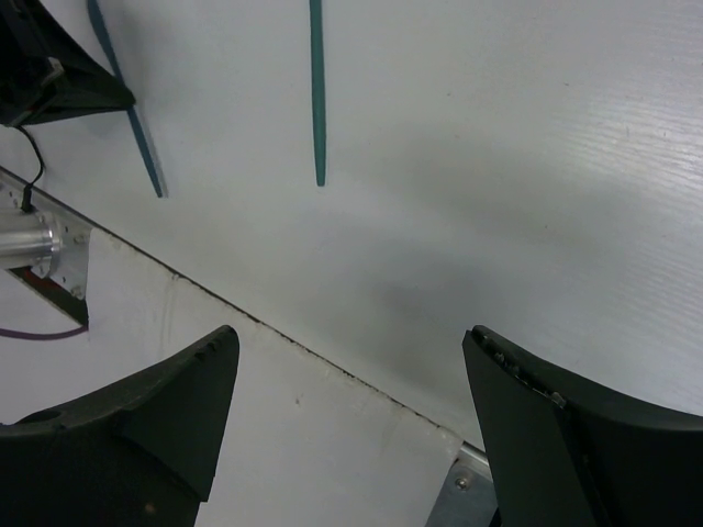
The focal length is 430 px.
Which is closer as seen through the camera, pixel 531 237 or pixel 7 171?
pixel 531 237

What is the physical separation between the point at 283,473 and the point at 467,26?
348 mm

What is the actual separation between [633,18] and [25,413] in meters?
0.79

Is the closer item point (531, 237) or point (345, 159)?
point (531, 237)

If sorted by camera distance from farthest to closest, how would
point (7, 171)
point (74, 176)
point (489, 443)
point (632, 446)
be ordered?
1. point (7, 171)
2. point (74, 176)
3. point (489, 443)
4. point (632, 446)

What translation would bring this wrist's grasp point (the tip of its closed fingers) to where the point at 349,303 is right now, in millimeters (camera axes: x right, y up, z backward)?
(-3, -3, -154)

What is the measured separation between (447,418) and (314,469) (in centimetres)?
12.4

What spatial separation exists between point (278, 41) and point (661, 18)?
22.1cm

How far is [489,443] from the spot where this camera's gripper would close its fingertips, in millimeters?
55

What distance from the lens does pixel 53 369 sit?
0.54 metres

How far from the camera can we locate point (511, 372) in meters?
0.11

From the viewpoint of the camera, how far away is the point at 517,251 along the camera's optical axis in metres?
0.24

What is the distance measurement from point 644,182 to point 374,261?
0.15 meters

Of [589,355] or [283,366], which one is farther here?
[283,366]

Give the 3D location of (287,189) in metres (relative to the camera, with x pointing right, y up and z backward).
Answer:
(-0.050, 0.056, -0.313)

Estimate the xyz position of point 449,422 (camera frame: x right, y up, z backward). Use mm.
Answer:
(60, -101, -280)

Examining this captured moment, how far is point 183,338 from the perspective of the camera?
1.291 ft

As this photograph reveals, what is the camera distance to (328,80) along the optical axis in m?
0.28

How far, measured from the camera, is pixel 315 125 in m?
0.29

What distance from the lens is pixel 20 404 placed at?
1.978 ft

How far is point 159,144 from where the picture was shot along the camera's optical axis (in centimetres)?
37.4

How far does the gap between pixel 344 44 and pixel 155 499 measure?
0.27 meters

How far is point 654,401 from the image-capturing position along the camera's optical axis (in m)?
0.22

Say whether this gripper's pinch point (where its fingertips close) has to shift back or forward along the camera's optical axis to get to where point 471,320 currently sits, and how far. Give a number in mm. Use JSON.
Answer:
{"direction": "forward", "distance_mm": 112}

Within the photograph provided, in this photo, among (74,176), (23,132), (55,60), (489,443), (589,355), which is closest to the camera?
(489,443)

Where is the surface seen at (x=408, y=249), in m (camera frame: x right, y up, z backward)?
(0.032, 0.011, -0.274)

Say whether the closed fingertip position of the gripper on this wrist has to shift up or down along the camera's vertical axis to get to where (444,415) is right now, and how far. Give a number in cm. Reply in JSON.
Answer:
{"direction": "down", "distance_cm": 7.4}
